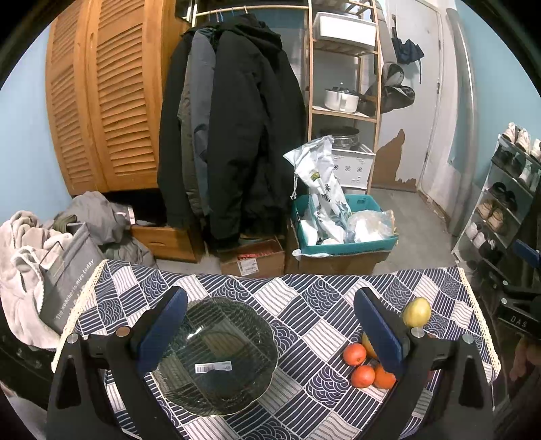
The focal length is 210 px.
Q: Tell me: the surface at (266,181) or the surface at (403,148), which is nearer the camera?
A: The surface at (266,181).
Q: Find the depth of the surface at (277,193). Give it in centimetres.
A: About 68.4 cm.
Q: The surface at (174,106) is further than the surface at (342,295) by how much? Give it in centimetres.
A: About 7.1 cm.
